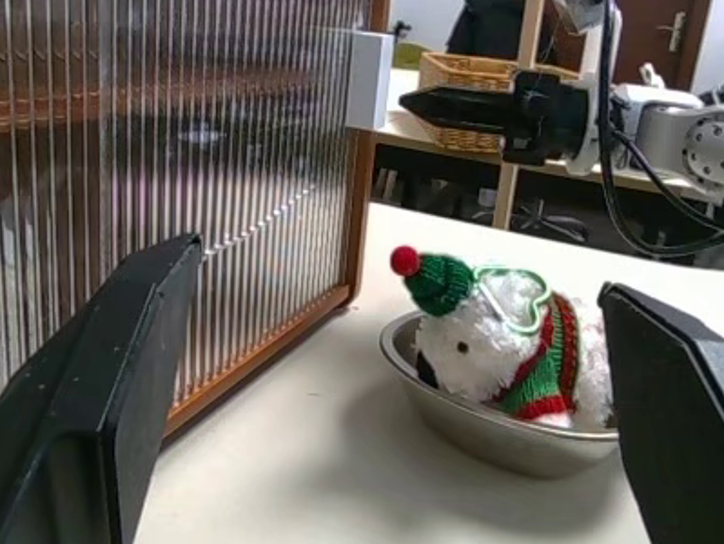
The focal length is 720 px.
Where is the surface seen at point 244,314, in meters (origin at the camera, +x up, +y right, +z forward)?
(-0.022, -0.062, 0.381)

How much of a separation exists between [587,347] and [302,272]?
16.7 centimetres

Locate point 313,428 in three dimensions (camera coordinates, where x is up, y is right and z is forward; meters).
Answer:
(-0.082, -0.026, 0.382)

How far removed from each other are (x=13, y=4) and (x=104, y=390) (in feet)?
0.620

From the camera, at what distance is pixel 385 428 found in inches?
15.30

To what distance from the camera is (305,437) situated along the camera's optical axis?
375mm

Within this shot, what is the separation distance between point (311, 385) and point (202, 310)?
9.8 cm

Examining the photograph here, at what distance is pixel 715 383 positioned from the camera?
81 mm

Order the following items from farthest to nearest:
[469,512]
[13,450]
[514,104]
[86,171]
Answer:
[514,104] → [469,512] → [86,171] → [13,450]

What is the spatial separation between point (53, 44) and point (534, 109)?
283mm

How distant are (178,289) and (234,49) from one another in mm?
247

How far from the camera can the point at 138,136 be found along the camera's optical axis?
10.75 inches

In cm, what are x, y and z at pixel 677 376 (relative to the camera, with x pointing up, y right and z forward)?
(-1.3, 3.8, 8.7)

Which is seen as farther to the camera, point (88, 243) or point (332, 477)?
point (332, 477)

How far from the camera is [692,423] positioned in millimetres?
83

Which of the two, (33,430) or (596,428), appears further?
(596,428)

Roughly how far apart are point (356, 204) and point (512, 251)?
267mm

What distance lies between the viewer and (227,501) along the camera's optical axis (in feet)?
1.070

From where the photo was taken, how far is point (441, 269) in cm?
34.9

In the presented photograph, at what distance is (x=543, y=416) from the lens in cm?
35.3

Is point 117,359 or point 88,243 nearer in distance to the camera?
point 117,359

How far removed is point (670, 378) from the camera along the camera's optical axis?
89 mm

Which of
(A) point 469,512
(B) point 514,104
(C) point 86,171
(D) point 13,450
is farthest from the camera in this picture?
(B) point 514,104
